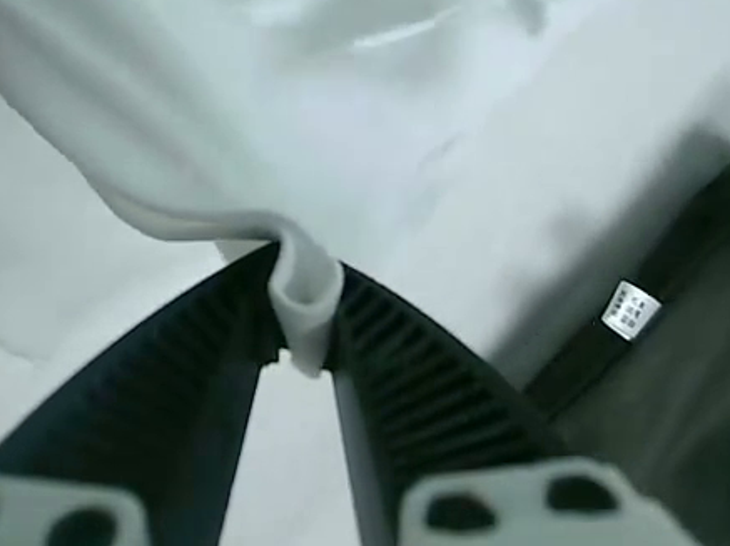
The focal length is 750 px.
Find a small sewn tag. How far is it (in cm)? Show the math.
Pixel: (632, 306)
Edge pixels: (615, 330), (643, 291)
Apparent span = sqrt((643 - 615)^2 + (330 - 291)^2) = 48 px
True span: about 1.4 cm
Depth = focal length * true span / apparent span = 750 * 1.4 / 48 = 21.9 cm
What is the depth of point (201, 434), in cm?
8.9
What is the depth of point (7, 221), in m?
0.205
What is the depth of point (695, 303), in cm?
23.1
